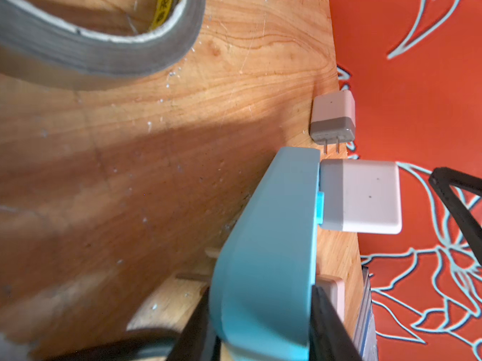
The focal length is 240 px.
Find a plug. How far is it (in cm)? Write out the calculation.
Location: (359, 196)
Edges: (323, 195), (400, 197)
Size in the image = sqrt((400 - 323)**2 + (197 - 195)**2) = 77 px
Real size ~ 5.2 cm
Depth = focal length * real size / size in the image = 240 * 5.2 / 77 = 16.2 cm
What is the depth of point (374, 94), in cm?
41.2
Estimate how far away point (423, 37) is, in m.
0.360
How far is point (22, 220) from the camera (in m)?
0.065
